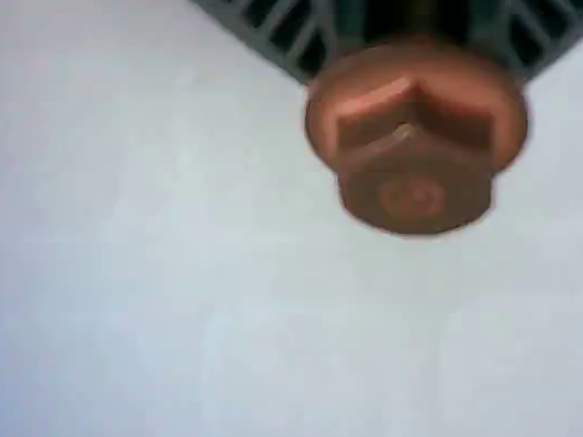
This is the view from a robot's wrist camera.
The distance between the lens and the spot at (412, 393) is 30.2 centimetres.
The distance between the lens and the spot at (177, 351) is 27.7 centimetres.
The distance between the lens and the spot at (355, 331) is 29.4 centimetres.
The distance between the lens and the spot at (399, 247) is 29.5 centimetres.
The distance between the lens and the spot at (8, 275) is 25.9 centimetres.
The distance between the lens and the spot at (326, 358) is 29.2 centimetres.
